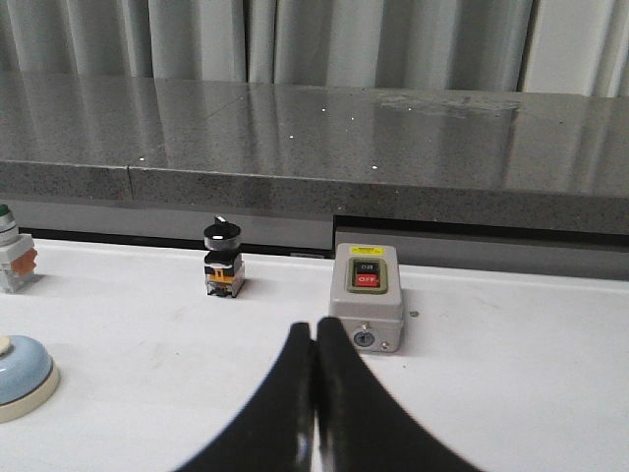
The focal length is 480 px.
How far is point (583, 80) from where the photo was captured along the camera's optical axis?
40.04 inches

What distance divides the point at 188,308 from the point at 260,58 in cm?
77.2

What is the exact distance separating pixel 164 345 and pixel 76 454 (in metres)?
0.110

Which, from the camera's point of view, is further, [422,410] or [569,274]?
[569,274]

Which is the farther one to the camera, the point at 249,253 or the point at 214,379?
the point at 249,253

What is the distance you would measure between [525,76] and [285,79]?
20.55 inches

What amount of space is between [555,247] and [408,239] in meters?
0.151

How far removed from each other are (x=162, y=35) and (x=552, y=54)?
0.841 m

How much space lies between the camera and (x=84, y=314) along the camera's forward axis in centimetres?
44.2

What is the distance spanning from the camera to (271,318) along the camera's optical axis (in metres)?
0.443

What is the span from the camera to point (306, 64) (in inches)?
43.96

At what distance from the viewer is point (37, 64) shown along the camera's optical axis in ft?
3.889

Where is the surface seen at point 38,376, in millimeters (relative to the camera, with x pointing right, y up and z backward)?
(-190, -105, -340)

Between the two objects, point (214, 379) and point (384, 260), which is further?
point (384, 260)

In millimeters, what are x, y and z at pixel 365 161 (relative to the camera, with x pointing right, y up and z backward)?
(62, 73, -560)

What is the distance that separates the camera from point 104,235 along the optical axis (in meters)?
0.576

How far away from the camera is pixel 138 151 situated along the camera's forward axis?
57.5 centimetres

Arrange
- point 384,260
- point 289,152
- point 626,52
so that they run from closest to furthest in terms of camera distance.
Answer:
1. point 384,260
2. point 289,152
3. point 626,52

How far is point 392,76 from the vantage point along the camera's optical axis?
1123 mm

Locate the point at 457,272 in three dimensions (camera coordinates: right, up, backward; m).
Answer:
(0.157, -0.052, -0.521)

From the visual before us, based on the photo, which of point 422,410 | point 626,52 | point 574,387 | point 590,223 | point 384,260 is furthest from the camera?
point 626,52

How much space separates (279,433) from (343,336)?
0.117ft

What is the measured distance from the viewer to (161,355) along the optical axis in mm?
394
